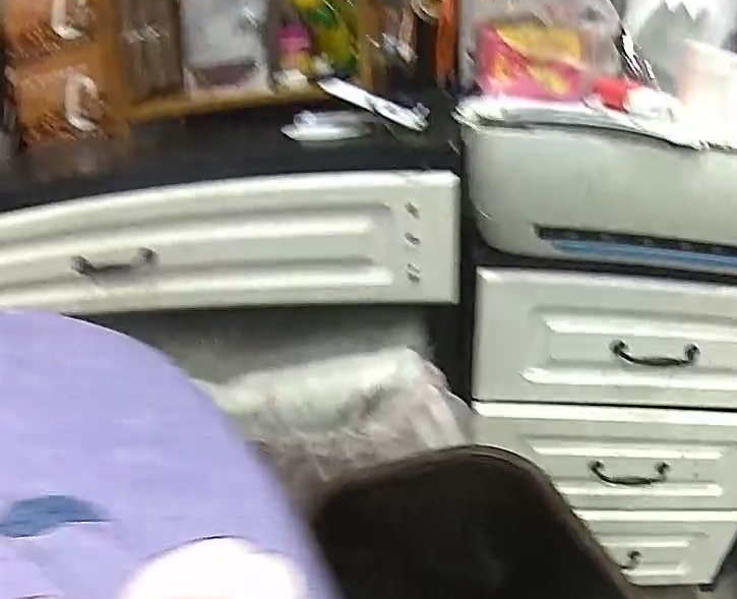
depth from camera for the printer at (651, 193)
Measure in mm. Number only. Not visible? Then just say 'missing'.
573
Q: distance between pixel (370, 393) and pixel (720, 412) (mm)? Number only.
456
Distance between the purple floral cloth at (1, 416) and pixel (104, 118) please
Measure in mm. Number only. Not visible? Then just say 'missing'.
741
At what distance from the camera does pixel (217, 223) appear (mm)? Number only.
691
